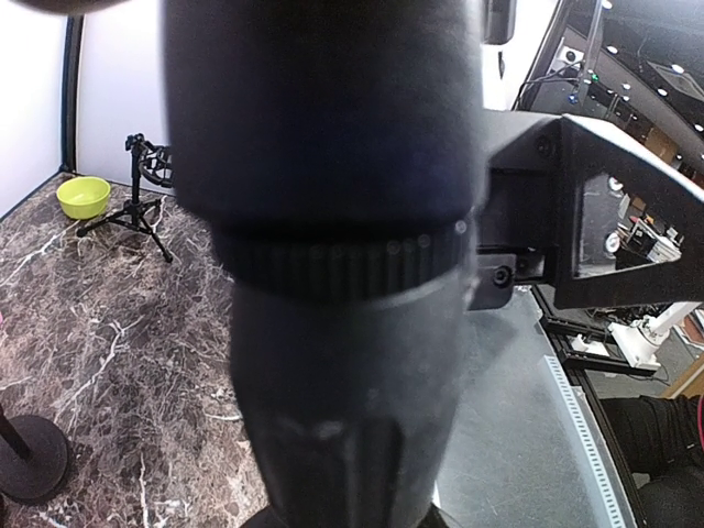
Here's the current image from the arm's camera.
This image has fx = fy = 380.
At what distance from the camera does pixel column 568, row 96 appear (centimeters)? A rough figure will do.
64 centimeters
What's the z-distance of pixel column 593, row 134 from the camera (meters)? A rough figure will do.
0.09 meters
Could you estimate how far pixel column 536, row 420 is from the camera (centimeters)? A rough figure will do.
57 centimeters
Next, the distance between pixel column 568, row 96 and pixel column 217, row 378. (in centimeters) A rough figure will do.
83 centimeters
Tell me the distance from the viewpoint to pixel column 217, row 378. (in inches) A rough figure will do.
19 inches
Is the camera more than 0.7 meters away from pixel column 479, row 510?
No
